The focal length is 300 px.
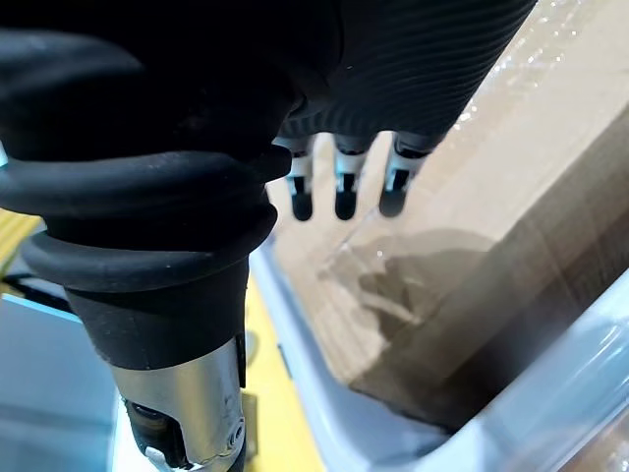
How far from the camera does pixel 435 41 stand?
0.207ft

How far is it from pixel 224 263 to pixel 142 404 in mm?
41

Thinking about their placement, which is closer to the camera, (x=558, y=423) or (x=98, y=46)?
(x=98, y=46)

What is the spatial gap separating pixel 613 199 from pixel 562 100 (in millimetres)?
72

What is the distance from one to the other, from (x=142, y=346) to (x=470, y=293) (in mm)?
194

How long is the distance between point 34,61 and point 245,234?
37mm

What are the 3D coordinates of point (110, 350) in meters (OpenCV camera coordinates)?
(-0.041, 0.021, 0.061)

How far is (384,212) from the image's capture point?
0.536 ft

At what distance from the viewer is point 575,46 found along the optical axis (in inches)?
7.14

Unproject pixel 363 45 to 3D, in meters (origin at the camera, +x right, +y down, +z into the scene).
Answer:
(0.011, -0.042, 0.062)

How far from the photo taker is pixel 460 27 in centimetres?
6.0

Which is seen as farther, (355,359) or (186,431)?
(355,359)

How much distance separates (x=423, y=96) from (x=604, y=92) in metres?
0.162

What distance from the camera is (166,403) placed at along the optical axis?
68mm

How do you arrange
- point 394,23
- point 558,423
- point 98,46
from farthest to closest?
point 558,423
point 394,23
point 98,46

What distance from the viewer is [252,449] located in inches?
21.73

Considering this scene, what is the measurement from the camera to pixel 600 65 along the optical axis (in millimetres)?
167

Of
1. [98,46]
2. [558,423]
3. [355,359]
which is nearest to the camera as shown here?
[98,46]

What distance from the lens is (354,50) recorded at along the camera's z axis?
0.063 meters

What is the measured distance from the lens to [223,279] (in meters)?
0.062

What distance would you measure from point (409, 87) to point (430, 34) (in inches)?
0.64

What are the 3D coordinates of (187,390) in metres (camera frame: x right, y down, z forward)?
(-0.028, 0.032, 0.068)

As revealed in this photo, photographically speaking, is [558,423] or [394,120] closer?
[394,120]
